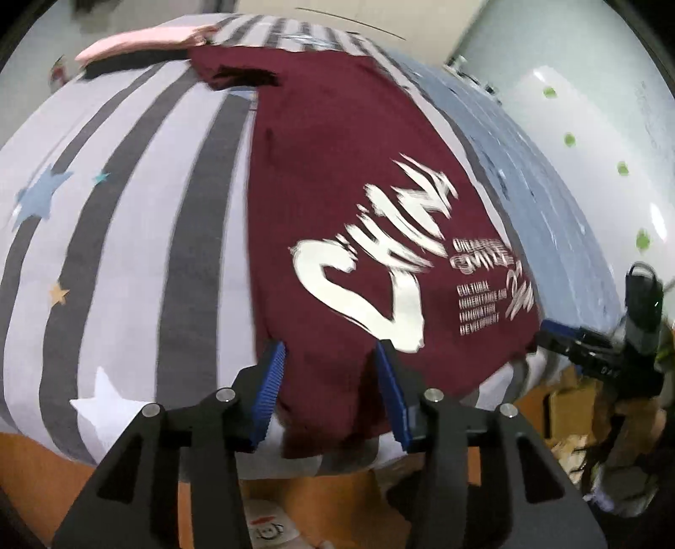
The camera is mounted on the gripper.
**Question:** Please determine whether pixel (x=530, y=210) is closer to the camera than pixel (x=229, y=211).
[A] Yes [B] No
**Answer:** [B] No

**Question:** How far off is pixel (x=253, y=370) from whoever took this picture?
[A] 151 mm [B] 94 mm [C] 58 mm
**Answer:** [B] 94 mm

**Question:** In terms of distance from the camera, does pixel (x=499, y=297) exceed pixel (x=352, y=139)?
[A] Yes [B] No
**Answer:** [B] No

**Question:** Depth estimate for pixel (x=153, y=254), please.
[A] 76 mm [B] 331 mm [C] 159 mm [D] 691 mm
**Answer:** [C] 159 mm

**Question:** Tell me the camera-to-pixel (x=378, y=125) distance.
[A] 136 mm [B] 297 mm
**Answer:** [B] 297 mm

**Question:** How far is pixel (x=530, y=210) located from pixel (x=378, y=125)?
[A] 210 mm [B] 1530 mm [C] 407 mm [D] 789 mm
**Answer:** [C] 407 mm

